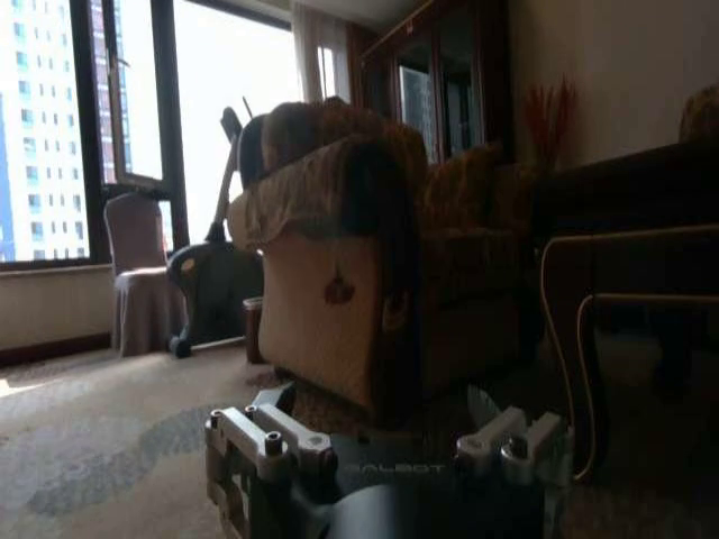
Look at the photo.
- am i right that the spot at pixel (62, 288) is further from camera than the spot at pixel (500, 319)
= Yes.
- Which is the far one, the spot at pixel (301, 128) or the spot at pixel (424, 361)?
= spot at pixel (301, 128)
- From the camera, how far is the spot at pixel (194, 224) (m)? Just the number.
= 3.18
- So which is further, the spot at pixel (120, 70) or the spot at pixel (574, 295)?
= spot at pixel (120, 70)
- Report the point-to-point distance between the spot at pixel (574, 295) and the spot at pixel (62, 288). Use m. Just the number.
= 3.03
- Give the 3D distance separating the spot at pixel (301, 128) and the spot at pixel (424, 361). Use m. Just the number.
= 0.90
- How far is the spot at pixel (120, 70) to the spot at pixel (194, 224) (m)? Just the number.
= 1.00
